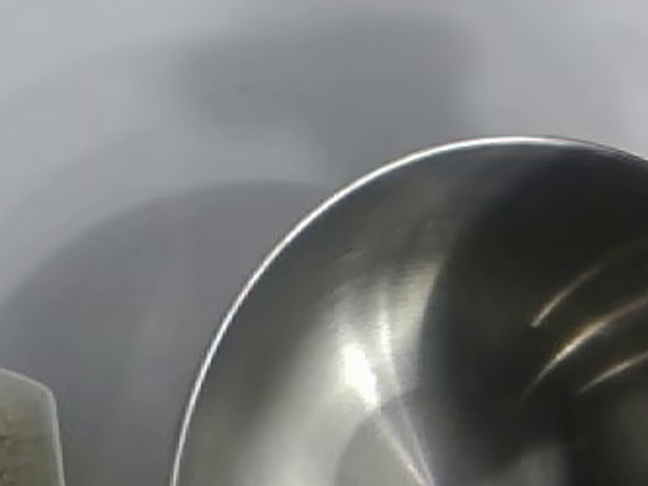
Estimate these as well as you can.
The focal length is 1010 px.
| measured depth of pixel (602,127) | 40.5cm |
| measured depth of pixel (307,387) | 34.4cm |
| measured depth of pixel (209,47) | 37.2cm |
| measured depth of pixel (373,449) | 34.8cm |
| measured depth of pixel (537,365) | 34.9cm |
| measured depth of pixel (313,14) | 38.7cm |
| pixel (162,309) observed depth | 34.5cm |
